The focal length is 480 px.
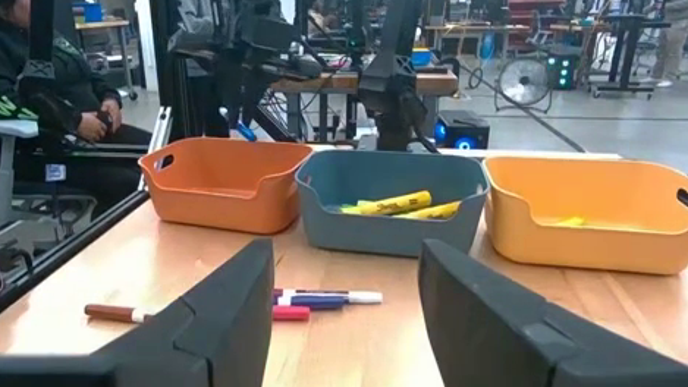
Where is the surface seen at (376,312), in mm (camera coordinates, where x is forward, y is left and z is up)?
(431, -28, -107)

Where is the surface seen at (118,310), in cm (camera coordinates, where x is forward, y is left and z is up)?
(40.9, 20.2, -10.4)

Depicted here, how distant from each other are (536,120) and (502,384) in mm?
3820

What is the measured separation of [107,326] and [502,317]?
40.7cm

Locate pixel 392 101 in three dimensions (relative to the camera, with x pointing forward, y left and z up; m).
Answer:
(0.719, -0.070, 0.137)

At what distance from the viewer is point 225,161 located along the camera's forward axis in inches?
27.19

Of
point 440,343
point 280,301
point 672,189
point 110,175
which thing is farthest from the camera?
point 110,175

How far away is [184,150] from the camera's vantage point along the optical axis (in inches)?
26.06

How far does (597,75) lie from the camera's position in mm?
4080

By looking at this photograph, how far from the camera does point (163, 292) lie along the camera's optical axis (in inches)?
17.51

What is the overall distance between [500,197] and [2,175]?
3.466 ft

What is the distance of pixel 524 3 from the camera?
3834 mm

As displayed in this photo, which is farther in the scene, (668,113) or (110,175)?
(668,113)

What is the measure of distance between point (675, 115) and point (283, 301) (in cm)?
419.3

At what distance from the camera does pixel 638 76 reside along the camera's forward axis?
13.552 feet

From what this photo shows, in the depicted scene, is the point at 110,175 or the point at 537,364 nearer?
the point at 537,364

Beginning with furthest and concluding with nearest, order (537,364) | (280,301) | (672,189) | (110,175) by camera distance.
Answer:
(110,175) > (672,189) > (280,301) > (537,364)

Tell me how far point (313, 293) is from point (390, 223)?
0.124 meters

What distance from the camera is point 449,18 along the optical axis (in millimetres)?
3723

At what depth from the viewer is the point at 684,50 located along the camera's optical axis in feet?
13.268

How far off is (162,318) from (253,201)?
0.486 meters

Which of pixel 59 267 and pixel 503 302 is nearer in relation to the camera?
pixel 503 302

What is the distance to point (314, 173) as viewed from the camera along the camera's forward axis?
58.8 cm
